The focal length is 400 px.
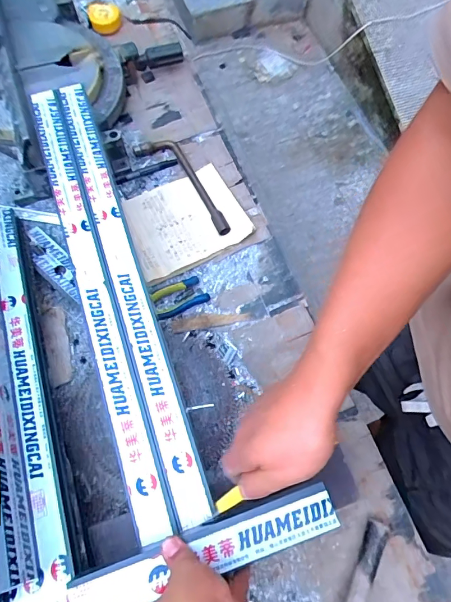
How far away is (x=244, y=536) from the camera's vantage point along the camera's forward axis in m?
0.39

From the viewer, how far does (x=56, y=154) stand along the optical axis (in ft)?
2.02

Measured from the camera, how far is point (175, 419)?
0.47m

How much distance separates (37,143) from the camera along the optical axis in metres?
0.66

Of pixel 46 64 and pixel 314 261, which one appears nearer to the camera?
pixel 46 64

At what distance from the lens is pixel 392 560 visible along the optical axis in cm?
54.3

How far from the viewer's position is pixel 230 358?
2.164ft

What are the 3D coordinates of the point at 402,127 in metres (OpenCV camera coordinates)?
(0.691, -0.678, 1.560)

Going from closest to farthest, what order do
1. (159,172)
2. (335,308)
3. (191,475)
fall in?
(335,308) → (191,475) → (159,172)

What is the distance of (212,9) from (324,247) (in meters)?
1.47

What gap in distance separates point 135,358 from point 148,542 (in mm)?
203

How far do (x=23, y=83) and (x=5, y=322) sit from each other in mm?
536

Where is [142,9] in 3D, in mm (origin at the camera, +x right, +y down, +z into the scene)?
(-200, -705, 968)

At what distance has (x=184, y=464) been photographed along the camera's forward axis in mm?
458

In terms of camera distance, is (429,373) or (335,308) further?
(429,373)

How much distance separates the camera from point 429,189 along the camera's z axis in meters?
0.31

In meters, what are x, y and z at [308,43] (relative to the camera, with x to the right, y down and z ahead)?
(0.421, -1.309, 2.033)

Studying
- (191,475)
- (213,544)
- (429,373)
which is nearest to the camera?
(213,544)

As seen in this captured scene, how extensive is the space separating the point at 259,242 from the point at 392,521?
1.573ft

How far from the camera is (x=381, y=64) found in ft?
5.40

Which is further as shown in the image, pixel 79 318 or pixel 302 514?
pixel 79 318

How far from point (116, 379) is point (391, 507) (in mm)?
428

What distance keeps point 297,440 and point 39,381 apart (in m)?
0.37
